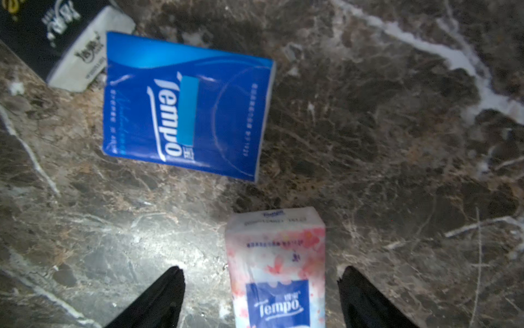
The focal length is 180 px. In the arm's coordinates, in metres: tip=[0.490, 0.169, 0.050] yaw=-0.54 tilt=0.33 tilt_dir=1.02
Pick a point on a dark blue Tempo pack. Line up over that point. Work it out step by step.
Dark blue Tempo pack: at (187, 104)
Where the gripper would land: (260, 271)
Error right in the picture: about -0.033 m
Error up in the picture: about 0.077 m
Picture right, in the arm's axes = (cos(yaw), sin(yaw)) = (cos(-0.54), sin(-0.54)) = (0.858, -0.514)
Picture up, in the arm's axes = (-sin(yaw), cos(yaw)) = (0.514, 0.858)
Move = error right * picture right + error up * picture up = -0.033 * (0.858, -0.514) + 0.077 * (0.514, 0.858) = (0.011, 0.083) m
Target = tip + move = (0.490, 0.169) + (0.011, 0.083) = (0.501, 0.252) m
Distance to move = sqrt(0.011^2 + 0.083^2) = 0.084 m
Already lined up (within 0.02 m)? 0.084 >= 0.02, so no
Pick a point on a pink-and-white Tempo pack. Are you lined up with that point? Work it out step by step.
Pink-and-white Tempo pack: at (276, 270)
Where the gripper would land: (260, 271)
Error right in the picture: about 0.008 m
Error up in the picture: about 0.000 m
Picture right, in the arm's axes = (cos(yaw), sin(yaw)) = (cos(-0.54), sin(-0.54)) = (0.858, -0.514)
Picture up, in the arm's axes = (-sin(yaw), cos(yaw)) = (0.514, 0.858)
Move = error right * picture right + error up * picture up = 0.008 * (0.858, -0.514) + 0.000 * (0.514, 0.858) = (0.007, -0.004) m
Target = tip + move = (0.490, 0.169) + (0.007, -0.004) = (0.497, 0.165) m
Distance to move = sqrt(0.007^2 + (-0.004)^2) = 0.008 m
Lined up (within 0.02 m)? 0.008 < 0.02, so yes
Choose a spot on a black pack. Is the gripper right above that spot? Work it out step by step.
Black pack: at (56, 37)
Where the gripper would land: (260, 271)
Error right in the picture: about -0.095 m
Error up in the picture: about 0.106 m
Picture right, in the arm's axes = (cos(yaw), sin(yaw)) = (cos(-0.54), sin(-0.54)) = (0.858, -0.514)
Picture up, in the arm's axes = (-sin(yaw), cos(yaw)) = (0.514, 0.858)
Move = error right * picture right + error up * picture up = -0.095 * (0.858, -0.514) + 0.106 * (0.514, 0.858) = (-0.027, 0.140) m
Target = tip + move = (0.490, 0.169) + (-0.027, 0.140) = (0.463, 0.309) m
Distance to move = sqrt((-0.027)^2 + 0.140^2) = 0.143 m
Lined up (within 0.02 m)? 0.143 >= 0.02, so no
